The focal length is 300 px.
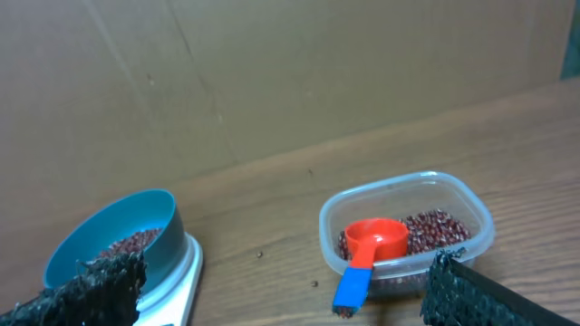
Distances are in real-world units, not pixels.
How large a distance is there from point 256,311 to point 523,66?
2.087 ft

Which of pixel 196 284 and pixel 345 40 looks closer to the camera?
pixel 196 284

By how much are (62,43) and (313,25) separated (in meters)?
0.459

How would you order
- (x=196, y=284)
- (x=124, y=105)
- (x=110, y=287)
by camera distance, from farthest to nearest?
(x=124, y=105) > (x=196, y=284) > (x=110, y=287)

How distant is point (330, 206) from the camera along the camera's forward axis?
34.3cm

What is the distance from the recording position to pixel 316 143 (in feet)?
2.070

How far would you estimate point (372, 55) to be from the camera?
545 millimetres

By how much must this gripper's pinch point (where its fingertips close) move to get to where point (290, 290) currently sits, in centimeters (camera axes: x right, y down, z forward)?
(0.4, 11.8, 25.5)

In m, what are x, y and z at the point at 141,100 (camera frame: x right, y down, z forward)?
(-0.293, -0.122, 0.589)

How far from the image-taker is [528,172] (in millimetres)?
390

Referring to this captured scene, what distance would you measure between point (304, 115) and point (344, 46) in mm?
151

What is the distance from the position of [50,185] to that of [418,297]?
80.1 cm

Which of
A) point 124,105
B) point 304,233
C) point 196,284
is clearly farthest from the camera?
point 124,105

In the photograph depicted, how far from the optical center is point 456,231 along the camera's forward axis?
30.6 cm

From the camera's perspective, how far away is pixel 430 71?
1.832ft

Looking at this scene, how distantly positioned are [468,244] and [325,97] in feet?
1.301

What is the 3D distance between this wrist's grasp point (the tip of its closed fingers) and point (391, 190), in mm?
278

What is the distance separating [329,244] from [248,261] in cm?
15.4

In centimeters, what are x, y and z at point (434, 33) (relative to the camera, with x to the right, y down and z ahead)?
(26.5, -23.2, 52.5)

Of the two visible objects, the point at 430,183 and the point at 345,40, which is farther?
the point at 345,40

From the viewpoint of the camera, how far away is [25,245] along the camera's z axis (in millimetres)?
634

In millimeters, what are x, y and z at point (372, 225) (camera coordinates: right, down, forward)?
(97, 74, 339)

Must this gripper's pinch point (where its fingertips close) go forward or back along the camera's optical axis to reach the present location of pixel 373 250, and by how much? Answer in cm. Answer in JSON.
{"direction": "forward", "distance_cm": 18.3}

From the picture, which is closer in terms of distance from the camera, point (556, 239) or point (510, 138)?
point (556, 239)

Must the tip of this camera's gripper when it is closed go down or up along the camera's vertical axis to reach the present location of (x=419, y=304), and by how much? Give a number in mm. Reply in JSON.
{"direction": "down", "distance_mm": 108}

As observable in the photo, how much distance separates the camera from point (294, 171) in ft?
1.843

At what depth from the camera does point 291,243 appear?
41.2 cm
